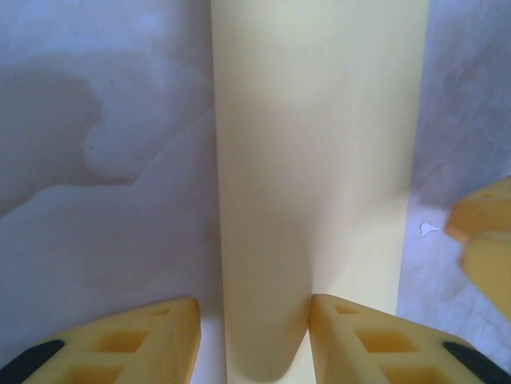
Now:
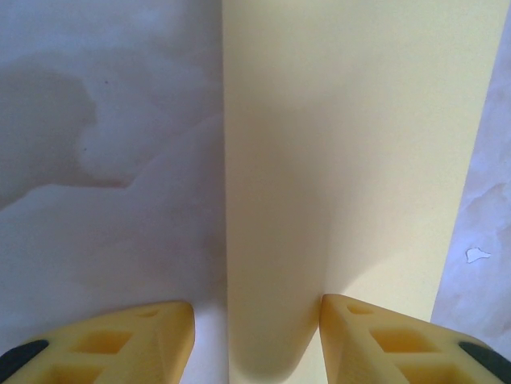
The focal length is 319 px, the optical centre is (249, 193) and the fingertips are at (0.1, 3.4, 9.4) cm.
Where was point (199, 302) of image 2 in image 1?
[202, 296]
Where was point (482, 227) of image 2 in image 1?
[430, 202]
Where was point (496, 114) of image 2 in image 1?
[431, 106]
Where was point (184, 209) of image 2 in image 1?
[185, 202]
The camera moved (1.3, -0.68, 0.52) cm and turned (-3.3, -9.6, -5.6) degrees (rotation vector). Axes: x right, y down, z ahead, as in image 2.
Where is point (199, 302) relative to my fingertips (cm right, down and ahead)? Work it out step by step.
In image 1: (202, 296)
Lens distortion: small
Corrected for the turn = (202, 296) rotated by (3.3, 9.6, 5.6) degrees = (247, 273)
Parallax in x = 247 − 199 = 48 px
Pixels from centre = 247 − 249 = -2 px
Depth = (focal length × move right − pixels from centre × move ahead) / parallax = (319 × 1.3 − (-2) × 0.52) / 48 = (414.7 − (-1.04)) / 48 = 415.74 / 48 = 8.7 cm
Right of the camera = (x − centre x) × depth / focal length = (199 − 249) × 8.7 / 319 = -1.4 cm
Down from the camera = (y − centre y) × depth / focal length = (302 − 193) × 8.7 / 319 = 3.0 cm
Offset = (right, down, depth) − fingertips = (-1.4, 3.0, 8.7) − (0.1, 3.4, 9.4) = (-1.5, -0.4, -0.7) cm
If I closed now, would that point be between the fingertips? yes
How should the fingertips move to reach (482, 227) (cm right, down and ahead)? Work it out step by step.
In image 1: (430, 202)
Lens distortion: small
Corrected for the turn = (430, 202) rotated by (3.3, 9.6, 5.6) degrees = (507, 206)
Parallax in x = 507 − 482 = 25 px
Pixels from centre = 507 − 249 = 258 px
Depth = (focal length × move right − pixels from centre × move ahead) / parallax = (319 × 1.3 − 258 × 0.52) / 25 = (414.7 − 134.16) / 25 = 280.54 / 25 = 11.2 cm
Right of the camera = (x − centre x) × depth / focal length = (482 − 249) × 11.2 / 319 = 8.2 cm
Down from the camera = (y − centre y) × depth / focal length = (227 − 193) × 11.2 / 319 = 1.2 cm
Offset = (right, down, depth) − fingertips = (8.2, 1.2, 11.2) − (0.1, 3.4, 9.4) = (8.1, -2.2, 1.8) cm
If I closed now, would that point be between the fingertips? no
